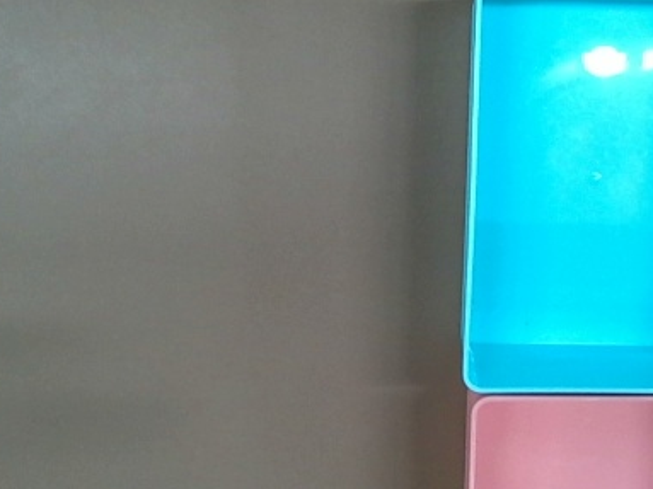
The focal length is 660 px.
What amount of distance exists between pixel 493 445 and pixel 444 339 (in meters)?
0.111

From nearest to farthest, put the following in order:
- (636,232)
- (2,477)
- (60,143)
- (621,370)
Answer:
(621,370)
(636,232)
(60,143)
(2,477)

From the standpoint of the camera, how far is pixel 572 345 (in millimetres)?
574

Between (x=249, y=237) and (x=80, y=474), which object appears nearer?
(x=249, y=237)

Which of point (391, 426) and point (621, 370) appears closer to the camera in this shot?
point (621, 370)

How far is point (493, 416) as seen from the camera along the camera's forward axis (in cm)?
58.5

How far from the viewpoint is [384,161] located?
1.872ft

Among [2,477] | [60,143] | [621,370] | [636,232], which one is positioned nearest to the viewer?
[621,370]

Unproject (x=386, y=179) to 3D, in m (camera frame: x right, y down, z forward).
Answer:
(0.052, -0.056, 0.572)

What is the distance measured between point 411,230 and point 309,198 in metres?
0.093

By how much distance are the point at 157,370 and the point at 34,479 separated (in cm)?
16.3

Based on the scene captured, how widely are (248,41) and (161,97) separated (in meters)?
0.089

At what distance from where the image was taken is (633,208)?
556mm

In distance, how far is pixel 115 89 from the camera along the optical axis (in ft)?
1.920

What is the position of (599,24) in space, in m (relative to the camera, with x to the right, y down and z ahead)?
(0.229, -0.185, 0.541)

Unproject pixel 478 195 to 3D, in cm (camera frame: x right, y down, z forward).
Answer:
(13.3, -4.3, 56.8)

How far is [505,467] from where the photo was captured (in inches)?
23.26

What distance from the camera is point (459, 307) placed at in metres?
0.579

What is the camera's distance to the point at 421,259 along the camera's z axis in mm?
578

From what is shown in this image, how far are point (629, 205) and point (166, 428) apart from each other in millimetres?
464

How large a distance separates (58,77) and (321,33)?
0.227m

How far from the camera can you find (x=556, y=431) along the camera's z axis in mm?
582
